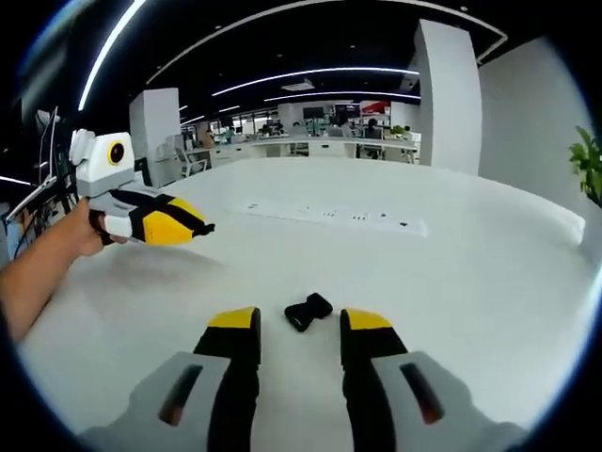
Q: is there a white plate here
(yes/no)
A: No.
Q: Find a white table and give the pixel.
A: <451, 282>
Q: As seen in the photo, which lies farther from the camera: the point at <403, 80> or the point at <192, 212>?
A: The point at <403, 80>.
